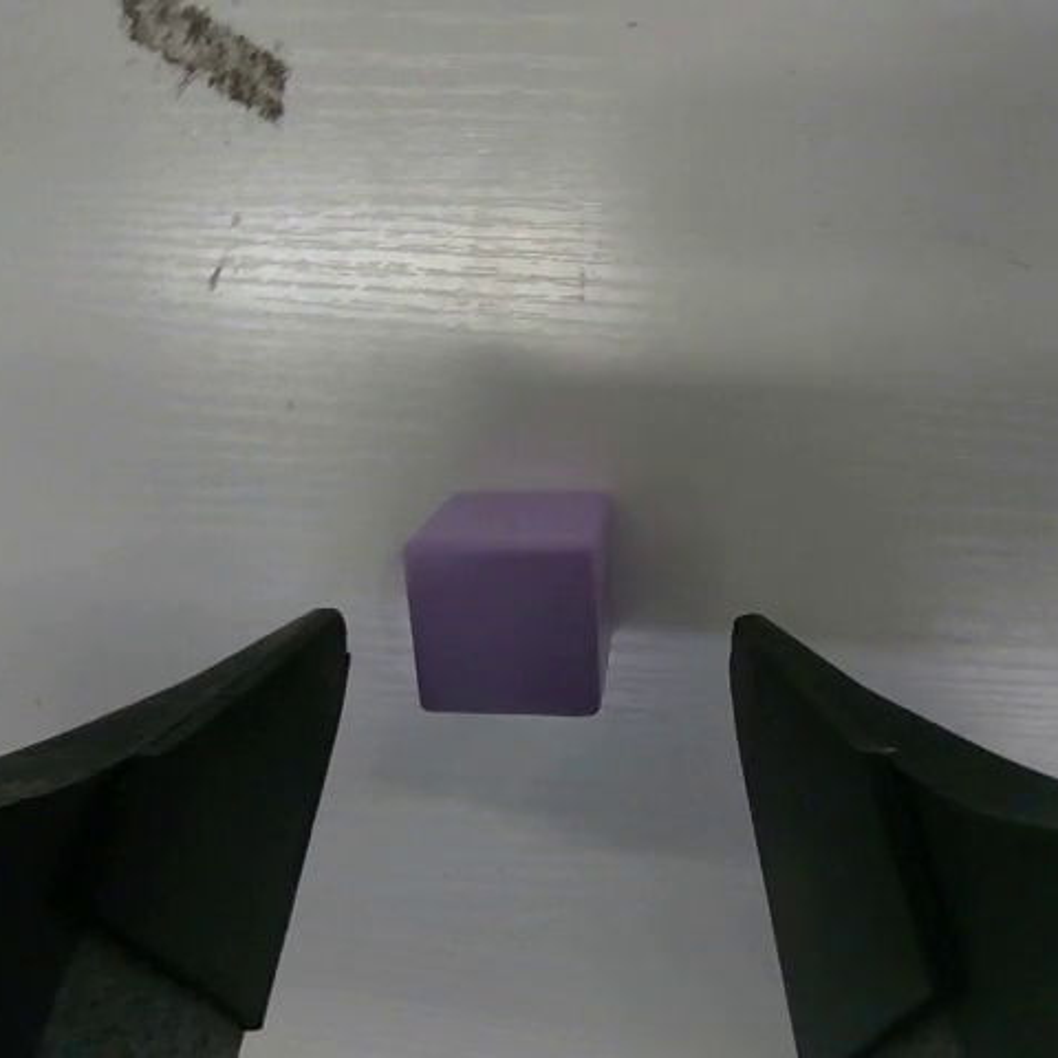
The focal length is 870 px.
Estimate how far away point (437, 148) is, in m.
0.141
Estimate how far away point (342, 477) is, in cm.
16.1
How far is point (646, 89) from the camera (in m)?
0.134
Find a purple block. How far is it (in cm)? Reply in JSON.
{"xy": [508, 567], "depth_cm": 12.5}
